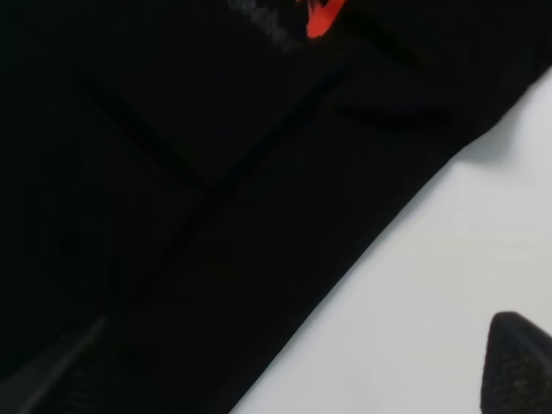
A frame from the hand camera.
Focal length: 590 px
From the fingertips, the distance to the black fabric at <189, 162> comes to 21.9 cm.
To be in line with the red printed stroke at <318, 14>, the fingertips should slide 1.9 cm right.
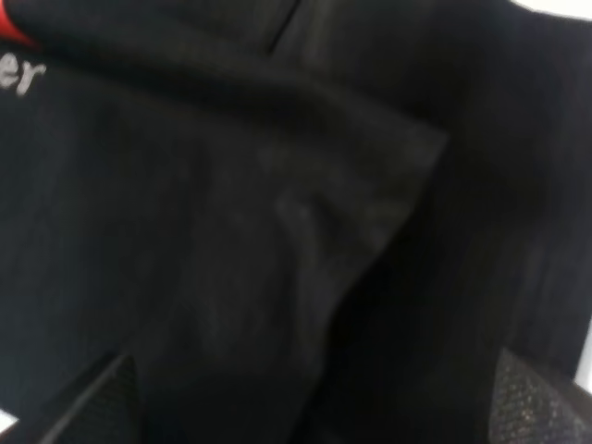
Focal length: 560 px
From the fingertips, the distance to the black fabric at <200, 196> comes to 6.8 cm.
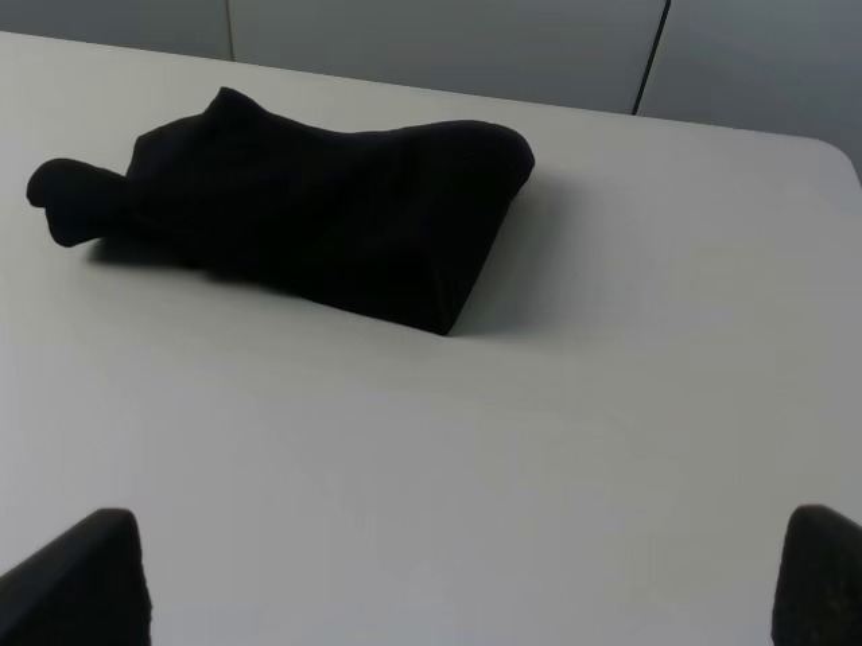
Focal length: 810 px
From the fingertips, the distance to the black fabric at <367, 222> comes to 38.1 cm.
